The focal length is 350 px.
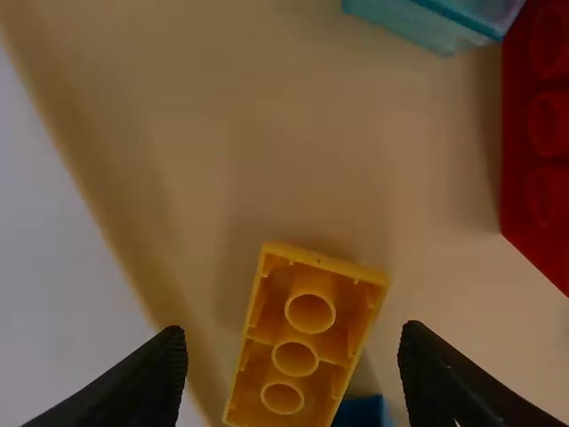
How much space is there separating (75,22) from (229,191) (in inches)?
2.47

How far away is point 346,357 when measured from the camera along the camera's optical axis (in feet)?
0.318

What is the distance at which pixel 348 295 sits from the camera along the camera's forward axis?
0.092m

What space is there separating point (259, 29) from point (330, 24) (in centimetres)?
1.8

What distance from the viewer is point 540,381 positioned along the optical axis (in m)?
0.116

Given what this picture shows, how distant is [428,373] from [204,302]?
0.079 metres

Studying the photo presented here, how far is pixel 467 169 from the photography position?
0.310 ft

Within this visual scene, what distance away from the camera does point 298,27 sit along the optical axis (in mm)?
88

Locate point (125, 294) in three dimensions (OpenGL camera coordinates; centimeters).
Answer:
(-6.2, -2.9, -12.9)

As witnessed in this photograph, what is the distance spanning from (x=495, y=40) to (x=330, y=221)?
0.060 metres

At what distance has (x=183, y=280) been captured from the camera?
0.122 meters

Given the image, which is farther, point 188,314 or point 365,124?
point 188,314

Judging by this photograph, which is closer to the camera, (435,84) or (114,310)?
(435,84)

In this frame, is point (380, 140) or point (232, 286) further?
point (232, 286)

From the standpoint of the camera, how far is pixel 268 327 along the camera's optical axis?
9.9 cm

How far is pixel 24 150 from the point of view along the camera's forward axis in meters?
0.114

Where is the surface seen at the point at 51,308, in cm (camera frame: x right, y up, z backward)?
(-9.8, -3.7, -13.9)
